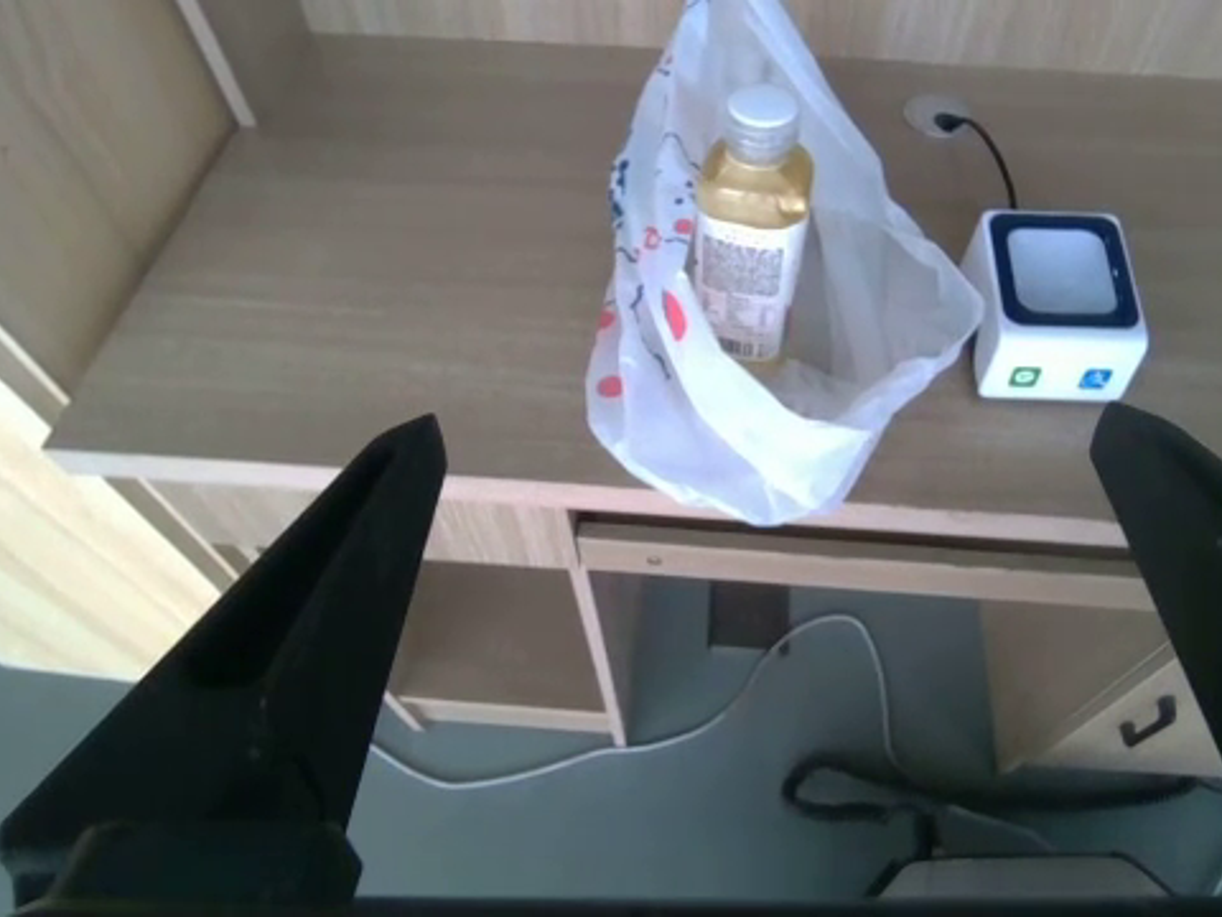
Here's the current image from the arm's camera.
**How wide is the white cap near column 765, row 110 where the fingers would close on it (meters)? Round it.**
0.03 meters

